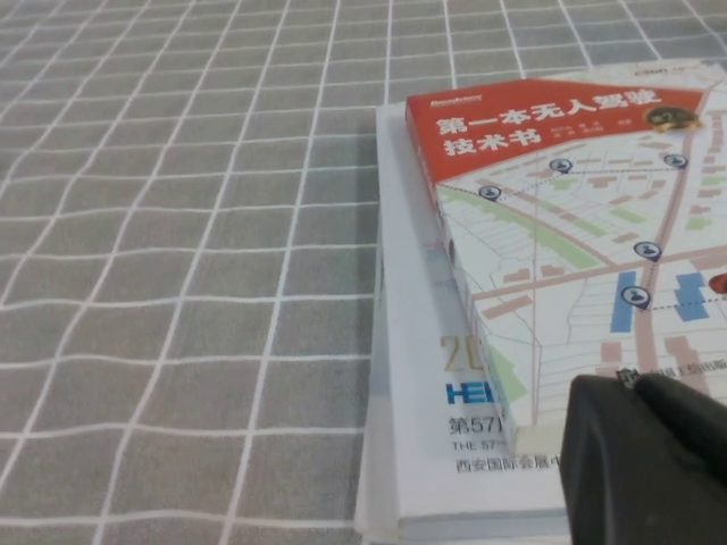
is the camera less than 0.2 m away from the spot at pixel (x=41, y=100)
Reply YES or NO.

NO

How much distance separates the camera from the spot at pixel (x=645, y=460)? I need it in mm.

Close to 84 mm.

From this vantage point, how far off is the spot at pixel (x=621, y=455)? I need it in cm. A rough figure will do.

Approximately 9 cm.

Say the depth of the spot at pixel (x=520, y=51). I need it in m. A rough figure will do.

Estimated at 0.52 m.

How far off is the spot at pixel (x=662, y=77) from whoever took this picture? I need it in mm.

390 mm or so.

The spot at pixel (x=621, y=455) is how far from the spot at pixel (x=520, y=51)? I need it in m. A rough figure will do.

They're about 0.49 m apart.

